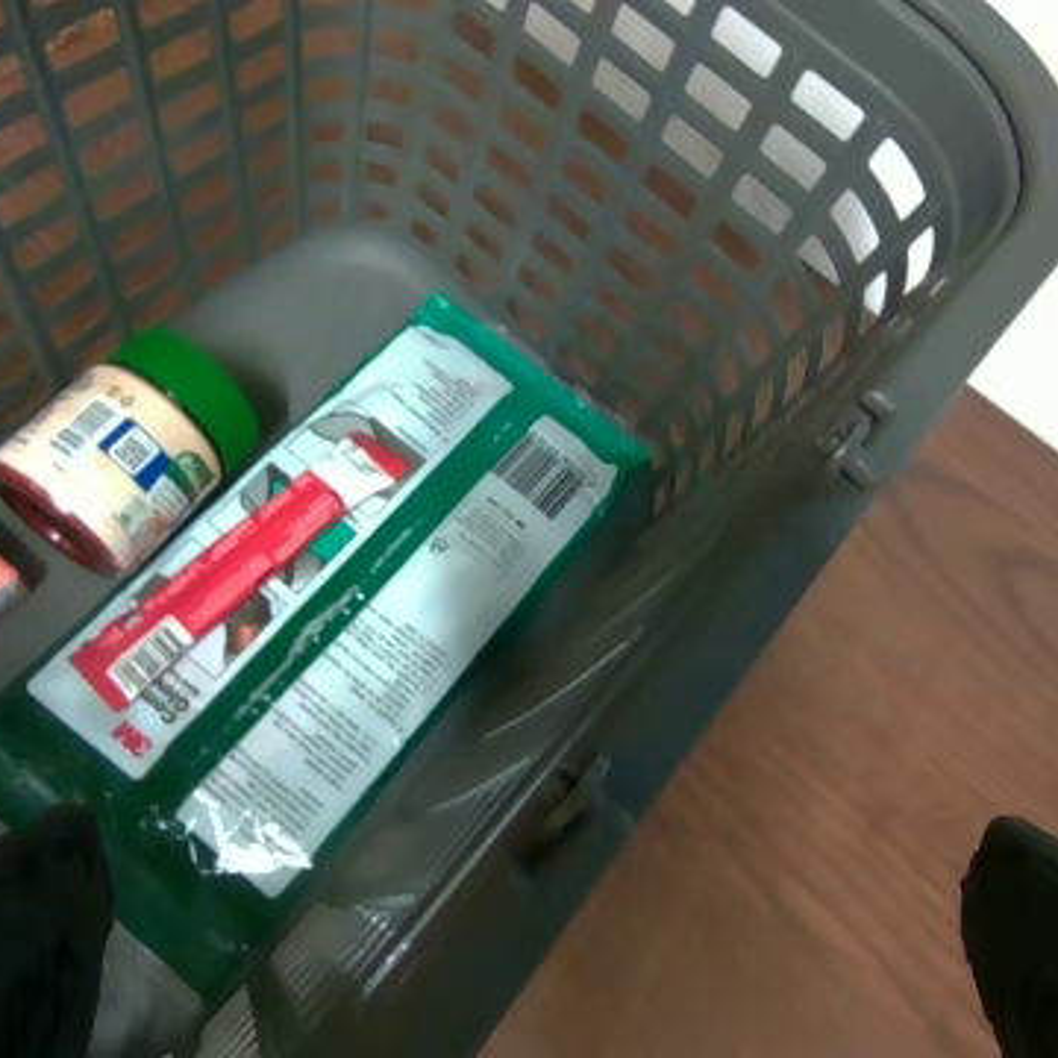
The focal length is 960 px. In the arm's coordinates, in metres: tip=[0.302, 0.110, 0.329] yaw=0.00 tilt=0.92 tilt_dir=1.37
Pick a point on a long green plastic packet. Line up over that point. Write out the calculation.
Long green plastic packet: pixel (342, 648)
Where the gripper would land: (443, 907)
Error right in the picture: about -0.012 m
Error up in the picture: about 0.116 m
Picture right, in the arm's axes = (cos(yaw), sin(yaw)) = (cos(0.00), sin(0.00)) = (1.000, 0.000)
Picture up, in the arm's axes = (-sin(yaw), cos(yaw)) = (0.000, 1.000)
Move = error right * picture right + error up * picture up = -0.012 * (1.000, 0.000) + 0.116 * (0.000, 1.000) = (-0.012, 0.116) m
Target = tip + move = (0.302, 0.110) + (-0.012, 0.116) = (0.290, 0.226) m
Distance to move = sqrt((-0.012)^2 + 0.116^2) = 0.117 m
Lined up before the move (within 0.02 m)? 0.117 >= 0.02, so no
